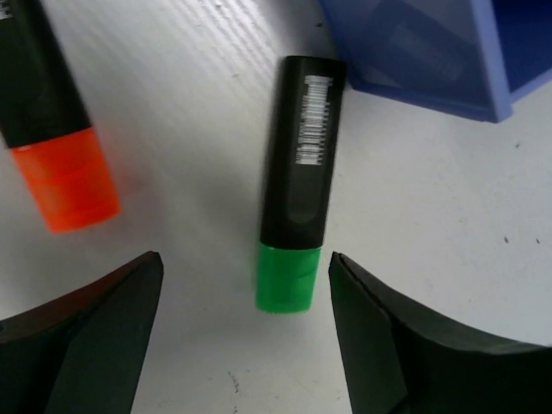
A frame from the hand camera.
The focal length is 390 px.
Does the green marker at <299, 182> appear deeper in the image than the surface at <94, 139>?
yes

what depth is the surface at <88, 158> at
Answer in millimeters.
128 mm

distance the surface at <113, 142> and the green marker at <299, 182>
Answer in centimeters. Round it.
7 cm

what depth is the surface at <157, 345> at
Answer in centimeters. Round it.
18 cm

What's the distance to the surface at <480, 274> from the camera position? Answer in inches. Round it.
8 in

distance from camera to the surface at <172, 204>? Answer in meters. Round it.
0.16 m

